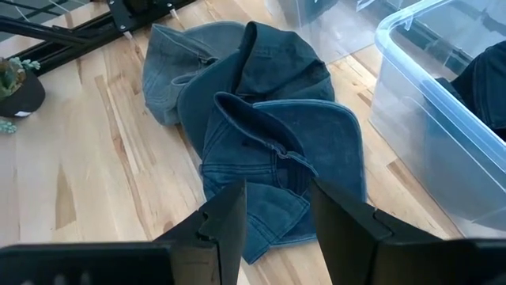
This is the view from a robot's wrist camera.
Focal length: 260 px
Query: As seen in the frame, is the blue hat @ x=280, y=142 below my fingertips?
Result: Nope.
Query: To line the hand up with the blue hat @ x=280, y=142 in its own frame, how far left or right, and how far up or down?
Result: Go 1.7 centimeters to the right and 5.7 centimeters down.
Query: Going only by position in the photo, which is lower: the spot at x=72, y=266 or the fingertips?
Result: The spot at x=72, y=266 is lower in the photo.
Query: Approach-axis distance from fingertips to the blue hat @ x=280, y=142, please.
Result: 20.9 centimeters ahead.
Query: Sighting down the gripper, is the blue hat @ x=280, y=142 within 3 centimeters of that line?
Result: Nope
